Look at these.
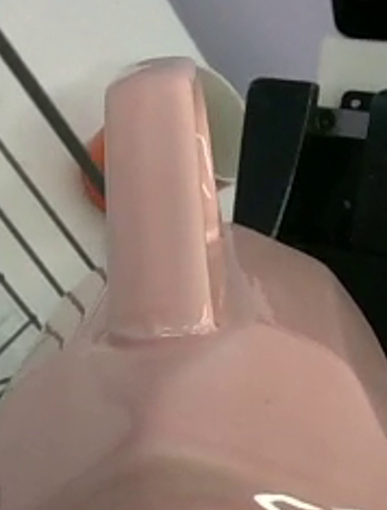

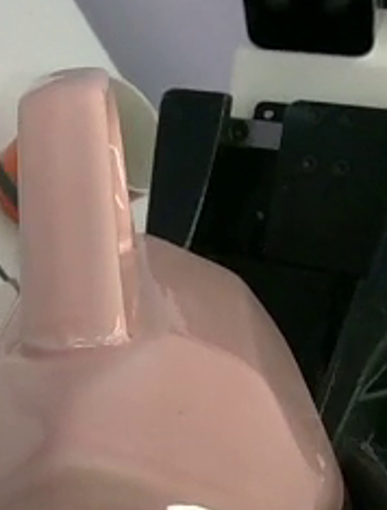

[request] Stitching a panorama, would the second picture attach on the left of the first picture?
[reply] No
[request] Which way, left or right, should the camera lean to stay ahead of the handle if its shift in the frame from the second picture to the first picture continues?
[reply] Right
